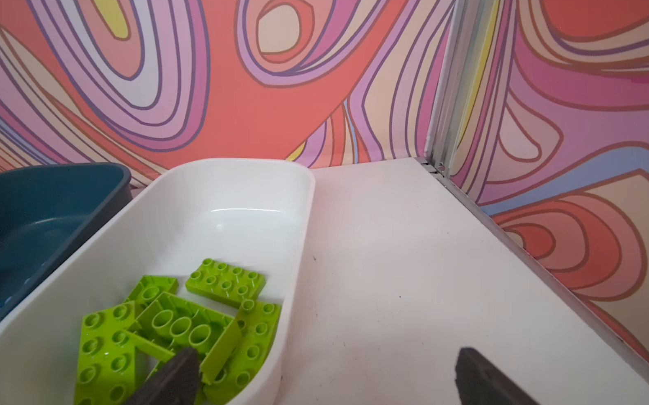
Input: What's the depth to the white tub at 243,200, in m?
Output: approx. 0.331 metres
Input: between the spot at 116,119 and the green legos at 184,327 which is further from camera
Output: the spot at 116,119
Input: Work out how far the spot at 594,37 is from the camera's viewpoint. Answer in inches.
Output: approx. 10.1 inches
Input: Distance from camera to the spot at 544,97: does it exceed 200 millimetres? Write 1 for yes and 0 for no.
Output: 1
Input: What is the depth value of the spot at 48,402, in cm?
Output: approx. 15.3 centimetres
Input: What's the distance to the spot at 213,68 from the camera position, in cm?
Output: approx. 37.7 centimetres
